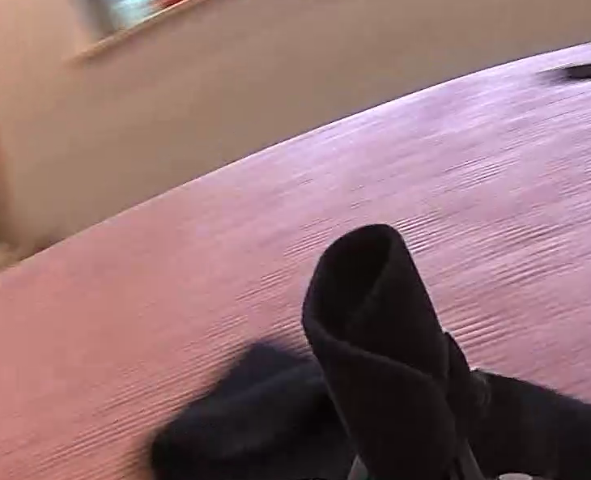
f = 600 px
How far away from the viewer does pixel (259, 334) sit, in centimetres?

67.2 cm.

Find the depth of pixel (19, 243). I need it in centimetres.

210.9 cm.

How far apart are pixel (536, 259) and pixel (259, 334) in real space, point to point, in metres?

0.312 m.

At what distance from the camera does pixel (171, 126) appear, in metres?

1.944 m.

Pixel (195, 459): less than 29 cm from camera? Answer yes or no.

No.

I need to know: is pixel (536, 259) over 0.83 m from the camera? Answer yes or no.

No.

